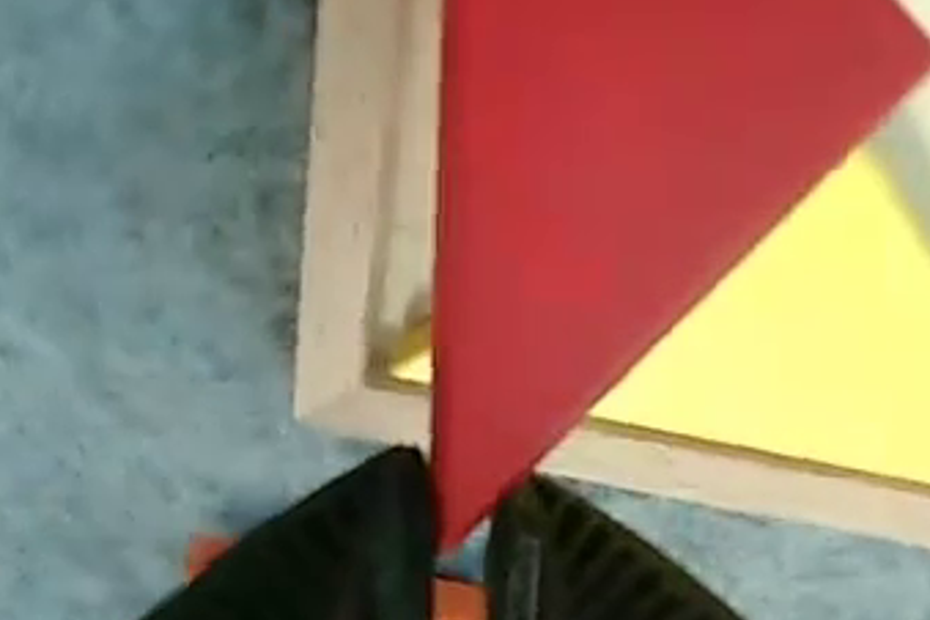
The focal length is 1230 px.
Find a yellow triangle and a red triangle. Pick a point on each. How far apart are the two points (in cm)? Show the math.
Yellow triangle: at (835, 352), depth ≈ 16.7 cm
Red triangle: at (670, 50), depth ≈ 11.1 cm
Offset in the image plane ≈ 4.3 cm
Depth offset = 16.7 - 11.1 = 5.6 cm
Total distance = sqrt(offset in the image plane^2 + depth offset^2) = sqrt(4.3^2 + 5.6^2) = 7.1 cm
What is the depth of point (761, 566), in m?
0.191
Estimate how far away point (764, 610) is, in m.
0.195
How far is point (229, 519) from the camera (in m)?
0.198
